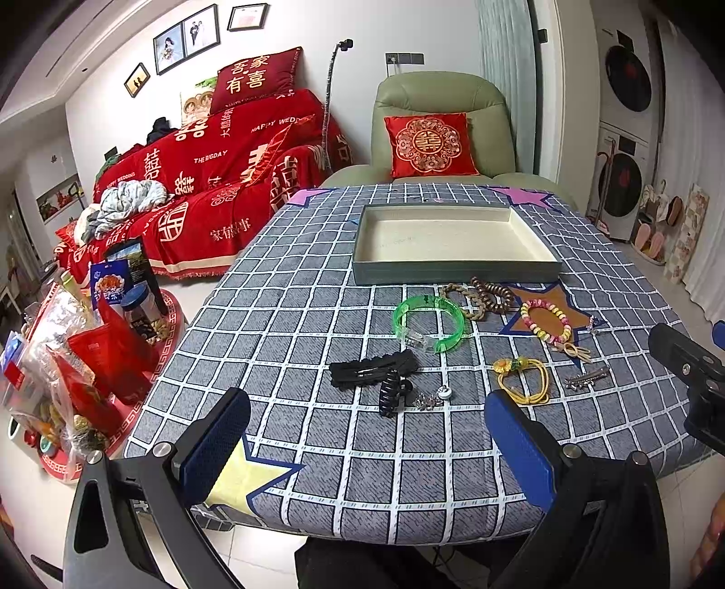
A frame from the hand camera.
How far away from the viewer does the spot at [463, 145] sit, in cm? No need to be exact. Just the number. 110
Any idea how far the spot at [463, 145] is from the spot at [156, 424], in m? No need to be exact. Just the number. 1.43
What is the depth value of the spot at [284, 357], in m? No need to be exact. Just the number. 0.28
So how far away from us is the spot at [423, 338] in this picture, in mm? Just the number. 284
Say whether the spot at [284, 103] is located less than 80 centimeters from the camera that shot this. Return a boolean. false
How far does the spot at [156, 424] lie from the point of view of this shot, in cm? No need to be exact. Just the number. 21
